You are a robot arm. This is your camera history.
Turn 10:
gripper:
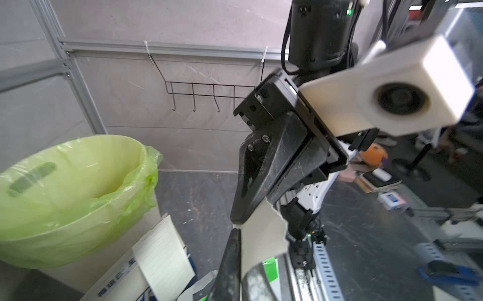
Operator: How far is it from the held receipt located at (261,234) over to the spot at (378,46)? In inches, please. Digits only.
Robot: 4.5
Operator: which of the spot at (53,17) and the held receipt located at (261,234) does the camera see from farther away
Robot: spot at (53,17)
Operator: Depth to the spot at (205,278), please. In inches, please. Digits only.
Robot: 13.6
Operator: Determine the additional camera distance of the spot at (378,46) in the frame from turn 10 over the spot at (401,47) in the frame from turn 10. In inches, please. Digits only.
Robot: 0.8
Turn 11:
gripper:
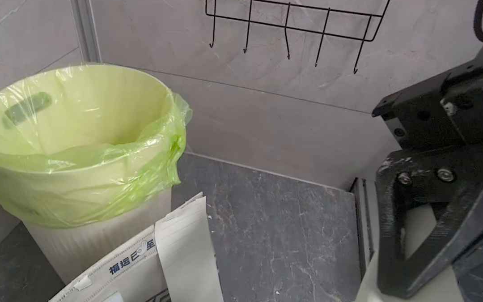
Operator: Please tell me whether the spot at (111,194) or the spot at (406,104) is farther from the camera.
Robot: spot at (111,194)
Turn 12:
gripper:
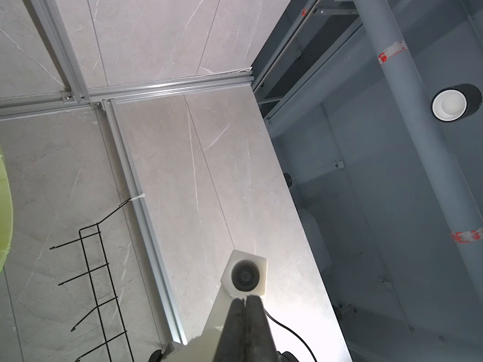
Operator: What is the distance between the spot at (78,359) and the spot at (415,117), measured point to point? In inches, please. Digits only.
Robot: 72.0
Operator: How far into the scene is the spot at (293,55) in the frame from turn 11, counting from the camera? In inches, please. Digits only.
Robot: 27.0
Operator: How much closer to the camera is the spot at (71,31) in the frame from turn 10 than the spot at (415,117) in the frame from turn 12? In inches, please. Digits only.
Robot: 36.2
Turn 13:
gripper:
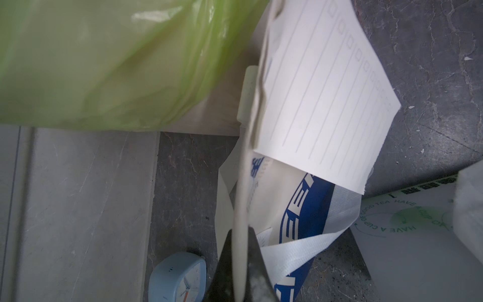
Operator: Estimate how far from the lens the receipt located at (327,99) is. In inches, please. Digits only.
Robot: 3.6
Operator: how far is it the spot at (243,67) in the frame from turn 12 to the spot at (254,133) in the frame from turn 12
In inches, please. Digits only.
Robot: 8.4
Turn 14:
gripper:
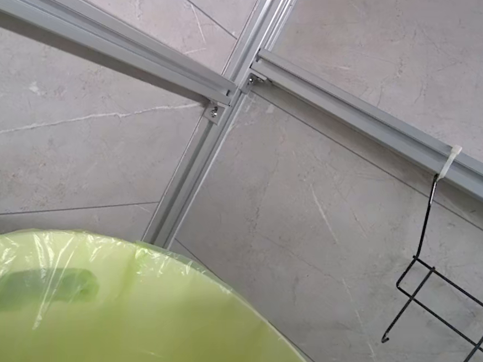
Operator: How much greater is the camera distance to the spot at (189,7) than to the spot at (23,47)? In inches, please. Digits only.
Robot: 5.4
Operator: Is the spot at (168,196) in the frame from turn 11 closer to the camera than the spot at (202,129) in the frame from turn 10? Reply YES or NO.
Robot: YES
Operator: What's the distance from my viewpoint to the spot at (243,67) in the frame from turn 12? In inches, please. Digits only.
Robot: 32.7
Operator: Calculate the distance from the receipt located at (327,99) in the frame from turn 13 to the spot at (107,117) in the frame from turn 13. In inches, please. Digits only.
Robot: 4.7
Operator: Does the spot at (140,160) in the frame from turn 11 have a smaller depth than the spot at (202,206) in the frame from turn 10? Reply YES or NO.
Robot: YES
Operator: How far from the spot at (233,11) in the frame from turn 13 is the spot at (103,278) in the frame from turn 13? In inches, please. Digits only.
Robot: 21.7
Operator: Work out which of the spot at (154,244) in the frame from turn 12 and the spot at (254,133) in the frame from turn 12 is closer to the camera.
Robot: spot at (154,244) in the frame from turn 12
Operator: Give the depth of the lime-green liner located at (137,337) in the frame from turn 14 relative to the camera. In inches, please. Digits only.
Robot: 10.8
